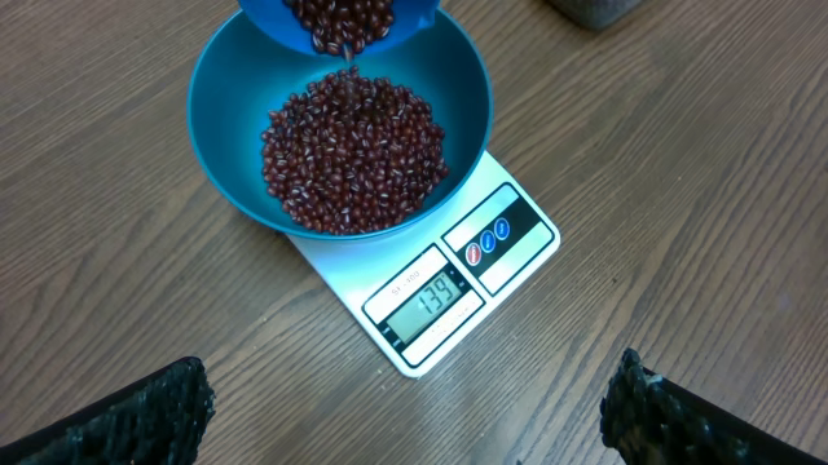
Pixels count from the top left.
delta to the teal bowl at x=251, y=71 (gripper frame) (m):
0.11 to the left / 0.05 up / 0.22 forward
delta to the bright blue scoop at x=282, y=26 (gripper frame) (m):
0.06 to the left / 0.07 up / 0.14 forward
the white scale at x=421, y=279 depth (from camera) (m):
0.29
